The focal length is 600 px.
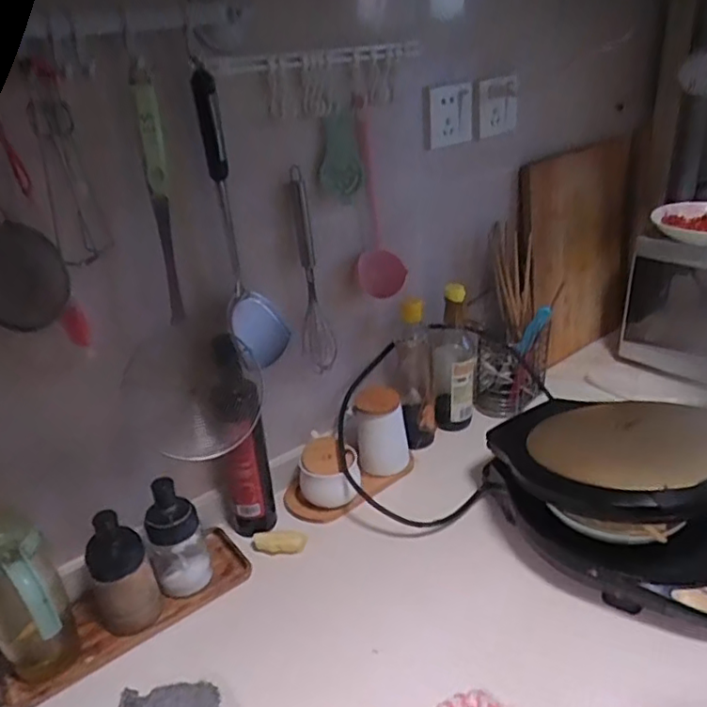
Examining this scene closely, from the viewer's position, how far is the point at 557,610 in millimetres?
689

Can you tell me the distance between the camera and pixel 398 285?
83.8 cm

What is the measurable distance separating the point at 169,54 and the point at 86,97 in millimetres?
92

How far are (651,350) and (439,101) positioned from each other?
602 mm

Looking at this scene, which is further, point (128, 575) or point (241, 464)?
point (241, 464)

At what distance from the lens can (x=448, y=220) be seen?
3.297ft

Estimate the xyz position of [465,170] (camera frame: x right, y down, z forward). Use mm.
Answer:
(172, -279, 918)

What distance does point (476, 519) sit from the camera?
0.81 meters

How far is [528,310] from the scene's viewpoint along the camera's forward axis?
3.373 feet

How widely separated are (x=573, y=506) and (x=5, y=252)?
617 millimetres

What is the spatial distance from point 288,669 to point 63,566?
0.29m

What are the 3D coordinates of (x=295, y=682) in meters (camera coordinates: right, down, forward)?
(-0.061, 0.347, 0.635)

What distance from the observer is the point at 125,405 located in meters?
0.68

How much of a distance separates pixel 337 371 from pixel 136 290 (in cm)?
34.5

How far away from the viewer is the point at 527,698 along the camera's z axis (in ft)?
1.98

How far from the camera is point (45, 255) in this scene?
54.8 cm

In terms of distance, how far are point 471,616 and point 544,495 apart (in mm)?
165

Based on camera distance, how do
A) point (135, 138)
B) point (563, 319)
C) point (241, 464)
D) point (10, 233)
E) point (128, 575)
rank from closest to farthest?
point (10, 233)
point (135, 138)
point (128, 575)
point (241, 464)
point (563, 319)

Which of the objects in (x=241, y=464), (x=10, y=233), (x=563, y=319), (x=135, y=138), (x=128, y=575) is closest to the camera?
(x=10, y=233)

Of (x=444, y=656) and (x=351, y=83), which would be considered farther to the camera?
(x=351, y=83)

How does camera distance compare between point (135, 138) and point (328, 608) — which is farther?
point (328, 608)

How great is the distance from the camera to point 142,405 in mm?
688

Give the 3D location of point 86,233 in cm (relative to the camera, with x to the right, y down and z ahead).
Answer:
(-27.0, -12.1, 60.7)
